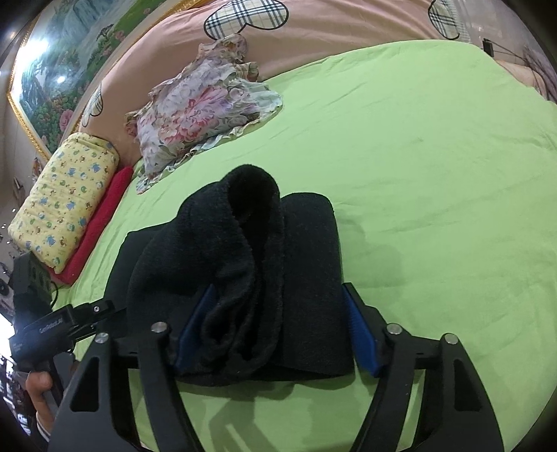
pixel <354, 385> observed depth: 8.6 cm.
pixel <318, 175> camera distance: 21.5 cm.
nearer item, pixel <380, 168> vs pixel <246, 302>: Pixel <246, 302>.
farther object (pixel <186, 177> | pixel <248, 282>): Pixel <186, 177>.
pixel <421, 238> distance to camera: 11.8 cm.
pixel <380, 168> → pixel <421, 238> length: 8.5 cm.
